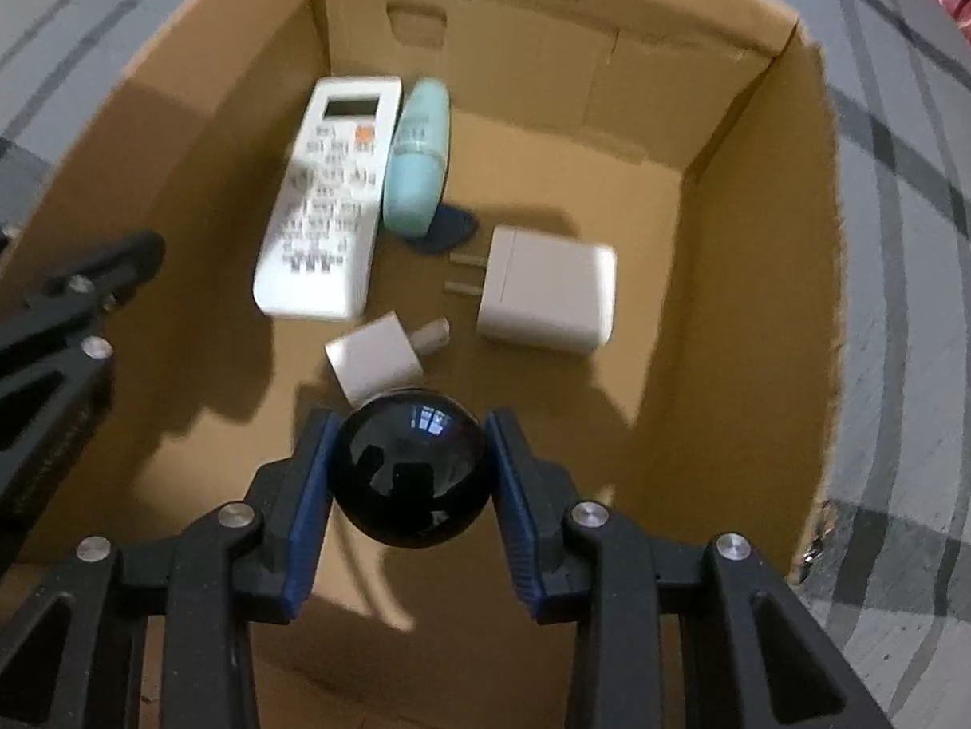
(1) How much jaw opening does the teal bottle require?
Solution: 2.6 cm
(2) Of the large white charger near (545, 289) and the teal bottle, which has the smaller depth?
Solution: The large white charger
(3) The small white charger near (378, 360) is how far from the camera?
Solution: 17.3 cm
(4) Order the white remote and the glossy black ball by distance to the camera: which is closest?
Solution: The glossy black ball
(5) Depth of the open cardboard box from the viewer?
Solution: 10.3 cm
